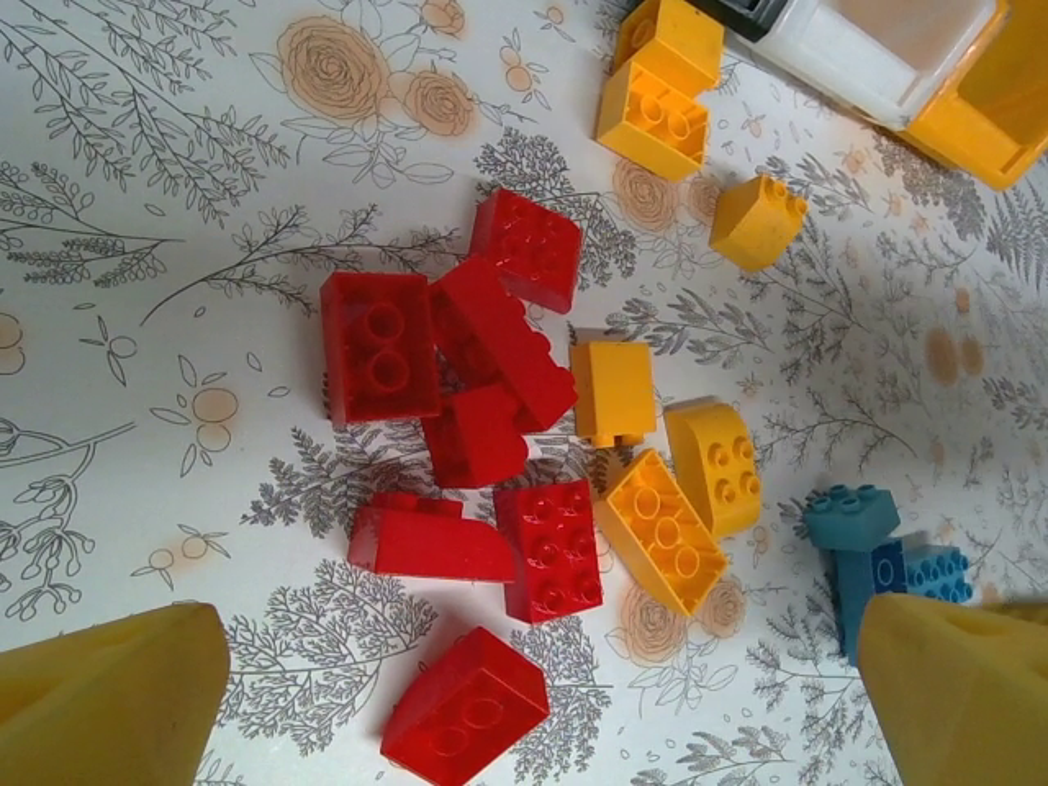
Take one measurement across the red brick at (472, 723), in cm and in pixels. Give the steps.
Actual size ≈ 3.6 cm
Edge pixels: (424, 671), (499, 753)
Size in the image = sqrt((499 - 424)^2 + (753 - 671)^2) = 111 px
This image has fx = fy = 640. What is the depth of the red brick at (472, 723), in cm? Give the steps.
Depth = focal length * actual size / size in the image = 640 * 3.6 / 111 = 20.8 cm
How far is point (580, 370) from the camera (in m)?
0.263
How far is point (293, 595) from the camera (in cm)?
20.4
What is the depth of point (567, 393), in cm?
22.8
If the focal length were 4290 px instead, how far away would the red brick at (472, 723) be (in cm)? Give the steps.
Depth = focal length * actual size / size in the image = 4290 * 3.6 / 111 = 139.1 cm
